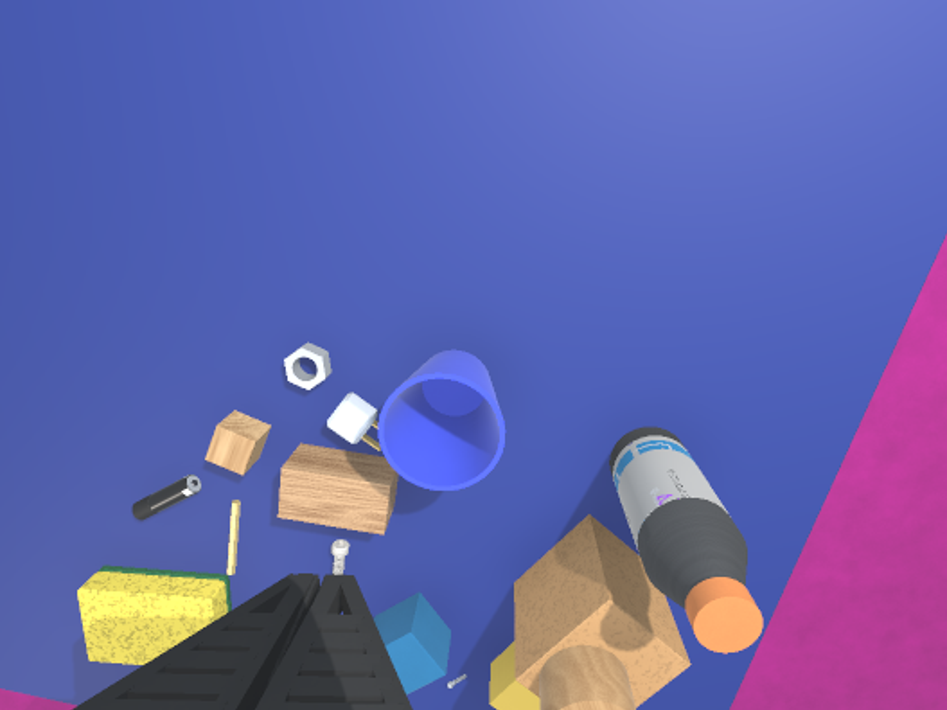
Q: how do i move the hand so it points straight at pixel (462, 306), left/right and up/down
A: 17 mm to the right, then 2 mm up
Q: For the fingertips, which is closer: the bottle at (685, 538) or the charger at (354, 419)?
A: the bottle
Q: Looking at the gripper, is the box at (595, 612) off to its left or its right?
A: right
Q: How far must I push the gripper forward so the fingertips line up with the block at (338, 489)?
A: approx. 248 mm
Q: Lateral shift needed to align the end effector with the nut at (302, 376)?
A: 91 mm to the left
